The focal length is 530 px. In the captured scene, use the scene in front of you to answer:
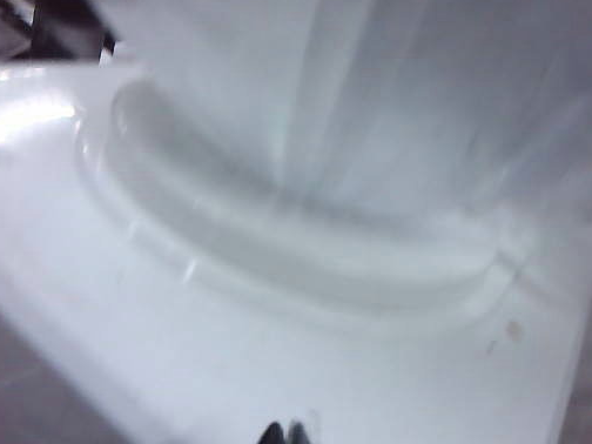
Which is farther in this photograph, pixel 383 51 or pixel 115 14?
pixel 115 14

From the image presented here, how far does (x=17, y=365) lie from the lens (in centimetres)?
15.5

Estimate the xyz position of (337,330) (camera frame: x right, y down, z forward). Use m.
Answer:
(0.014, 0.037, 0.184)

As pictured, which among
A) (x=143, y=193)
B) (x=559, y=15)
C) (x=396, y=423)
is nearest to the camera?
(x=559, y=15)

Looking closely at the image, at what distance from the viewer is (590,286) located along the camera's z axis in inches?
10.37

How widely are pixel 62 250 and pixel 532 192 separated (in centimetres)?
15.0

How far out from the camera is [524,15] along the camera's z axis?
0.122 meters

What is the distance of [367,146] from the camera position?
0.154m

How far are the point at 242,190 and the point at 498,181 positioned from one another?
3.63 inches

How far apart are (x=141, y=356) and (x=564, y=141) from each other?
13.3cm

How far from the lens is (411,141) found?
0.487 ft

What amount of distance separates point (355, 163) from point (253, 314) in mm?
60

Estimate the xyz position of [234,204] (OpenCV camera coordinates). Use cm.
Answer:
(-2.2, -0.6, 19.6)

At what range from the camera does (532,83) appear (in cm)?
13.3

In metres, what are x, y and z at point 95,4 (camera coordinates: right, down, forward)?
(-0.064, -0.069, 0.175)

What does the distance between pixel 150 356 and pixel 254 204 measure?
6.8cm

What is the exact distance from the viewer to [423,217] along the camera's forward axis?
7.53 inches

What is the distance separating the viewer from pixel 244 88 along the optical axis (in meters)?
0.151

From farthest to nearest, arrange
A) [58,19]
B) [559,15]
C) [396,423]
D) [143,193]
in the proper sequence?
[58,19] → [143,193] → [396,423] → [559,15]

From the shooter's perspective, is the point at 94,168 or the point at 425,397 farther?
the point at 94,168

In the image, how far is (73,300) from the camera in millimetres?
160

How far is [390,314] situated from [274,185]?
0.065 metres
